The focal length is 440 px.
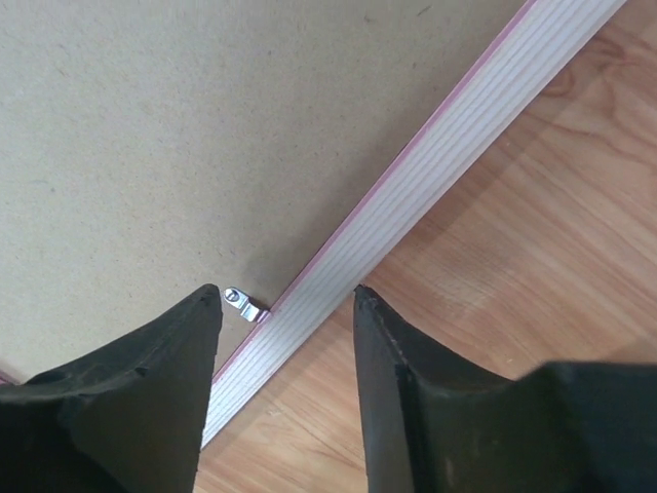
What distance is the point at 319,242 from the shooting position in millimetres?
159

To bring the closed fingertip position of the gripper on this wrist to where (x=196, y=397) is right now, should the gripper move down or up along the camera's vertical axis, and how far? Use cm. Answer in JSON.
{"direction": "down", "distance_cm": 2.3}

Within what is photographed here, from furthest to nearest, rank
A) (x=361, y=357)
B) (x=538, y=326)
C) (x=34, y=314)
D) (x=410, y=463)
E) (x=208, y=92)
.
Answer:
(x=34, y=314) → (x=538, y=326) → (x=208, y=92) → (x=361, y=357) → (x=410, y=463)

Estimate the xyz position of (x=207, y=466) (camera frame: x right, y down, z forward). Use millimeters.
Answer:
(-66, 120, 236)

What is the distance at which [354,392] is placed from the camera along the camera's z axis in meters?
0.194

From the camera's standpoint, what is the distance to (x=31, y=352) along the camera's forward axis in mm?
216

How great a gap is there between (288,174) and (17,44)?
10.3 centimetres

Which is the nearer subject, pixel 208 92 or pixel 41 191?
pixel 208 92

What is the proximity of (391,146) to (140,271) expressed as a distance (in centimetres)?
11.5

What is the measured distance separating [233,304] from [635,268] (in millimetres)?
142

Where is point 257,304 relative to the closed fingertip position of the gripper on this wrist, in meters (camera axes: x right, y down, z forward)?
(-0.012, 0.006, 0.027)

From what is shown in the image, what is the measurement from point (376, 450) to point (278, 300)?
85 millimetres

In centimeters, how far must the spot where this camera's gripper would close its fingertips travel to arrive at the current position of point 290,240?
2.3

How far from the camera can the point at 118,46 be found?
13.8cm

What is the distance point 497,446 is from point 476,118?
0.102 meters

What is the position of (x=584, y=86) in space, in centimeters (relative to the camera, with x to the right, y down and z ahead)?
(7.1, -4.4, 12.6)

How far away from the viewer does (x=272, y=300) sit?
0.174m

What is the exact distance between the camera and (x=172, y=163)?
0.507 feet

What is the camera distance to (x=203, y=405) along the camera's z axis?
0.125 metres

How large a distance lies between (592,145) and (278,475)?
20.5 centimetres

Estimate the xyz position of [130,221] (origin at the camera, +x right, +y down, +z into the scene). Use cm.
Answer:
(-7.8, -1.0, 16.9)

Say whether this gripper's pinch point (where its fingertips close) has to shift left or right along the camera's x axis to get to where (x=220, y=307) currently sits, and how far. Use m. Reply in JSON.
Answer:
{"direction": "left", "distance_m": 0.021}

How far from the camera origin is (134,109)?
14.7 cm

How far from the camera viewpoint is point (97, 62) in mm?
141

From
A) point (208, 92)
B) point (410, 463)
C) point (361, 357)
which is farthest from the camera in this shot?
point (208, 92)

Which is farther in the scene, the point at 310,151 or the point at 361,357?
the point at 310,151

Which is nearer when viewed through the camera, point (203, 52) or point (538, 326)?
point (203, 52)
